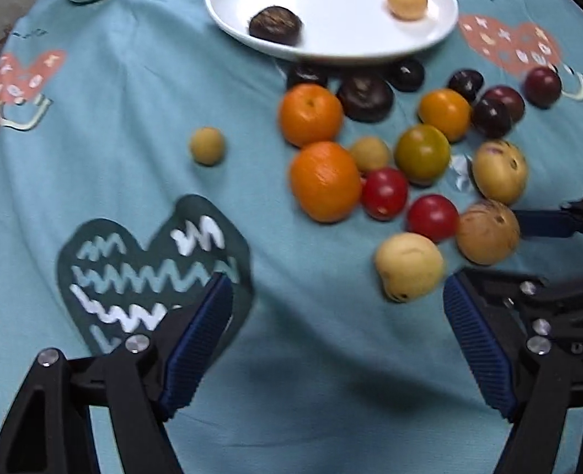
### Compute the depth difference, the surface at (513, 81) minus the surface at (180, 420). Round it.
~3 inches

### How far is the surface at (348, 321) from where the picture was taken? Round it.
~7 inches

### What is the depth value of the surface at (348, 271)? Round it.
~8 inches

### How far away from the viewer does the pale yellow fruit located at (409, 267) sit? Round it.
~7 inches

### Tell me the distance between the camera and the surface at (445, 372). Round it.
~7 inches

### Any idea how far the surface at (348, 321) is from the pale yellow fruit located at (409, 267)? Round it.
~2 inches

